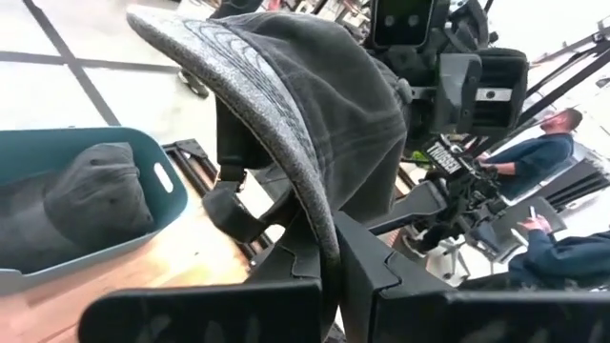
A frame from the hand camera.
<question>I'd like the distance from the camera to the spot at (310, 215). Tell me briefly.</question>
<answer>Around 8.6 centimeters.</answer>
<question>Which is nearer in depth, the spot at (178, 121) or the spot at (119, 129)? Tell me briefly.</question>
<answer>That's the spot at (119, 129).</answer>
<question>Compared with the spot at (167, 253), is the spot at (105, 105) closer to the camera?</question>
<answer>no</answer>
<question>does the camera sit more than 10 centimeters from the spot at (259, 277)</question>
<answer>no</answer>
<question>Distance of the spot at (585, 277) from the lens? Tell me briefly.</question>
<answer>About 167.4 centimeters.</answer>
